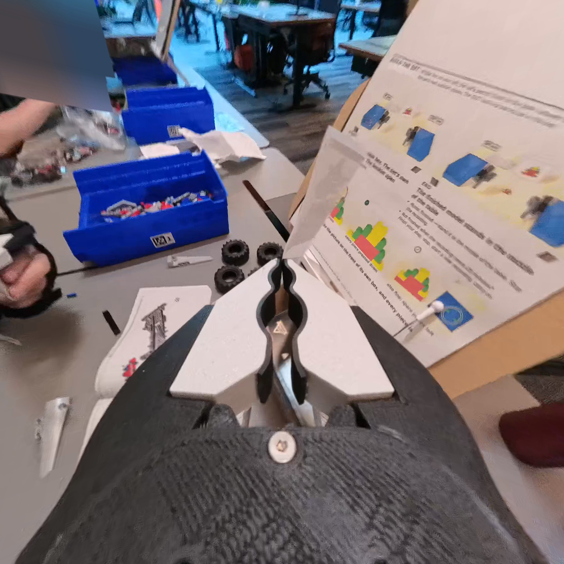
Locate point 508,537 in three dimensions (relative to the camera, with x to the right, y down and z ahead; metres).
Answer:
(0.040, 0.045, 0.041)

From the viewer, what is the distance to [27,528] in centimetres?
25.4

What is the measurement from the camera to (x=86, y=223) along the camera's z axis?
48.2cm

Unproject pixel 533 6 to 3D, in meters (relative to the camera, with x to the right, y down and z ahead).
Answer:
(0.193, -0.211, 0.181)

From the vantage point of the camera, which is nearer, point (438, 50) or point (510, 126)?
point (510, 126)

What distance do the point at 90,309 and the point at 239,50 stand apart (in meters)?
4.941

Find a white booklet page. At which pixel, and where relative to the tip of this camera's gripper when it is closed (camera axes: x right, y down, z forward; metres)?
[158,329], offset (-0.204, 0.093, 0.239)

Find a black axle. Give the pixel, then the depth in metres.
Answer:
[265,210], 0.596 metres

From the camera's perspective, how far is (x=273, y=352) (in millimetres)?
237

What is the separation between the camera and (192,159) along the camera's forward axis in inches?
22.56

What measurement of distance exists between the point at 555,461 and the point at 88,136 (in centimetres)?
129.3

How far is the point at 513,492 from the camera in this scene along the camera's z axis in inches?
10.97

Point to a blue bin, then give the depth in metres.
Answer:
(91, 244), 0.421 metres

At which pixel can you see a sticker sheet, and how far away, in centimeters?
[323, 195], 12.3 centimeters

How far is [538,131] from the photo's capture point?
6.94 inches

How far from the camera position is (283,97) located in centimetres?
331.8

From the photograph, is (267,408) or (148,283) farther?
(148,283)

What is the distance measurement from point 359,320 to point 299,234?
0.064 metres

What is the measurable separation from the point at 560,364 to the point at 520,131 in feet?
5.020

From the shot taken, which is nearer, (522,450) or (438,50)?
(438,50)

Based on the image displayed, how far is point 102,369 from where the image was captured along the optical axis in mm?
328

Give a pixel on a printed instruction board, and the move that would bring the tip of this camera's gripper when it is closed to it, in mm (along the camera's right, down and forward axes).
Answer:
(457,198), offset (160, -62, 63)
